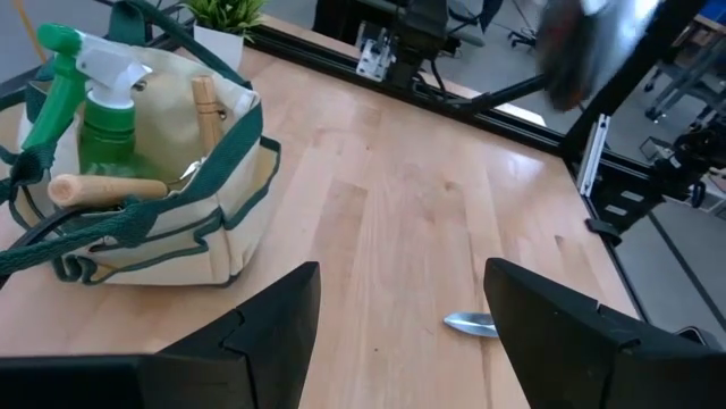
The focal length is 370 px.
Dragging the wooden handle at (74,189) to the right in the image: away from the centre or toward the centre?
toward the centre

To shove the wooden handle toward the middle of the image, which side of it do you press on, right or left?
left

